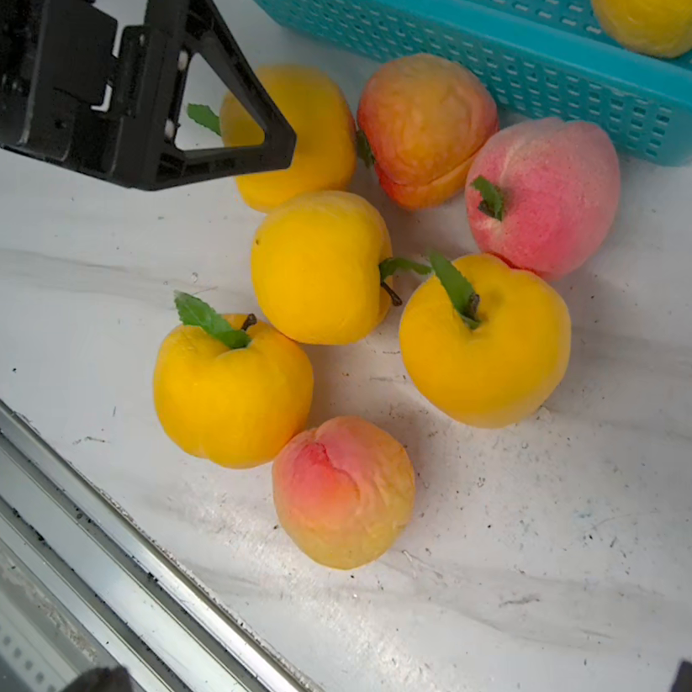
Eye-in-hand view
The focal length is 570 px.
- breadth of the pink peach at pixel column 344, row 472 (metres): 0.06
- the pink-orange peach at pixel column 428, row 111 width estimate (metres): 0.07
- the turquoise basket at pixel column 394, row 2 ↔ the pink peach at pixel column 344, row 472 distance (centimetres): 19
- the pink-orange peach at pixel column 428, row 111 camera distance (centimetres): 28
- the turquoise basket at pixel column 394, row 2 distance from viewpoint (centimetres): 24
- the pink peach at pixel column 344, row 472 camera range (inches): 10
